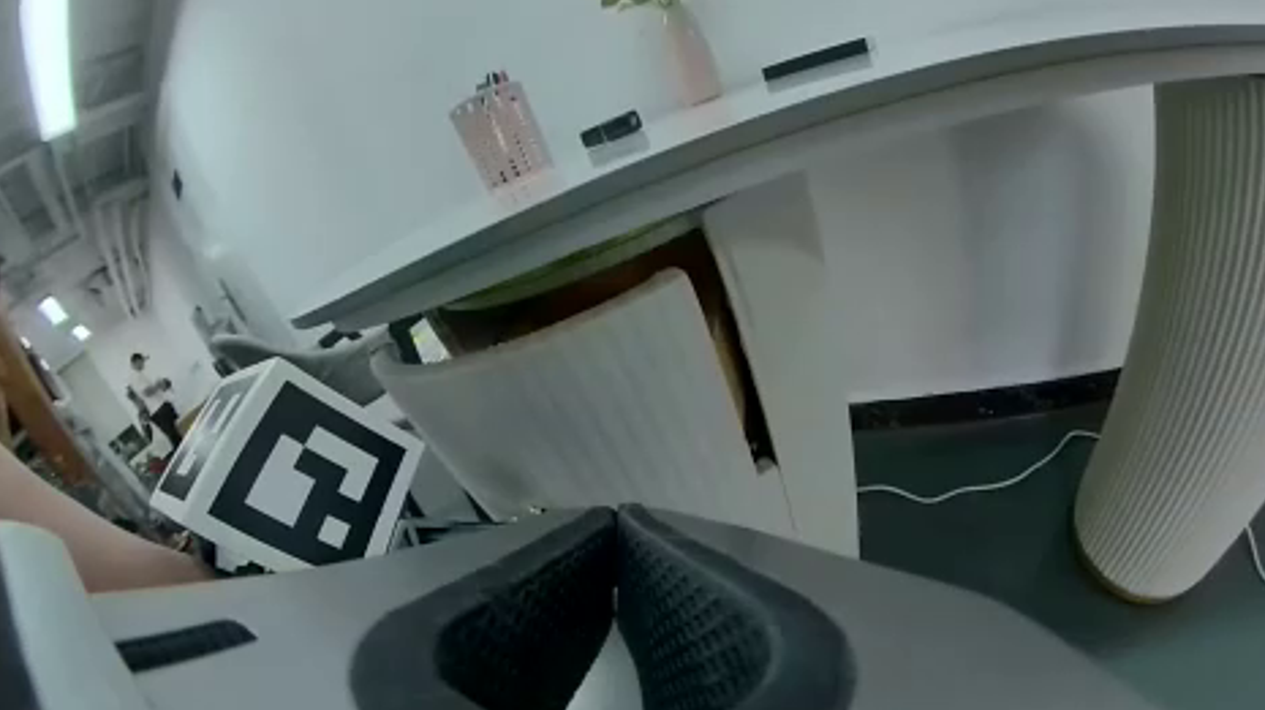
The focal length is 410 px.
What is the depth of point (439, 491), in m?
1.375
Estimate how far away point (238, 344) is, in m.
0.650
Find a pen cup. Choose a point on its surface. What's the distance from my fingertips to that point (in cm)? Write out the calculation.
Where the fingertips would meet: at (589, 492), depth ≈ 10.7 cm
Pen cup: at (504, 129), depth ≈ 42.0 cm
Ahead = object depth − fingertip depth = 42.0 − 10.7 = 31.3 cm
Right of the fingertips ≈ -11.2 cm
Down from the fingertips ≈ -23.7 cm
Distance = √(ahead² + right² + down²) = √(31.3² + (-11.2)² + (-23.7)²) = 40.8 cm
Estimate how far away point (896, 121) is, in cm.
12.1
